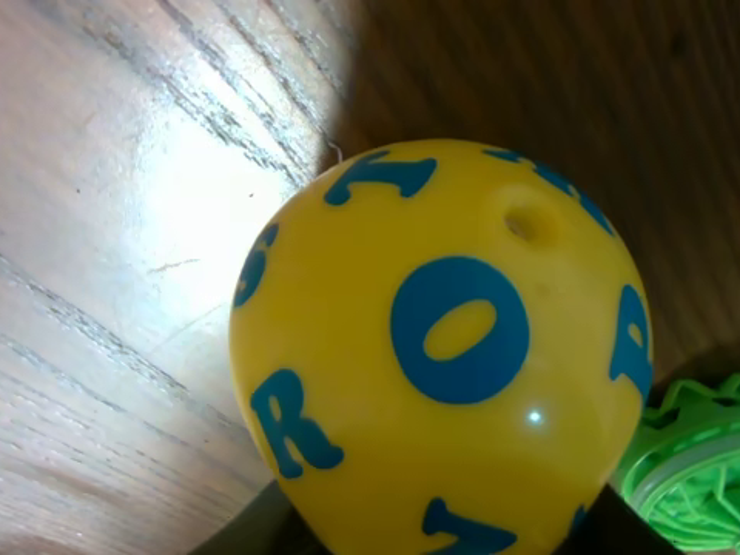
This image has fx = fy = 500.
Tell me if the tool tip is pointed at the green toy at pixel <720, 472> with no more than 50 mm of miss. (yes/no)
no
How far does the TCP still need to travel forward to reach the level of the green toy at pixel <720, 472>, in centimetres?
1.8 cm
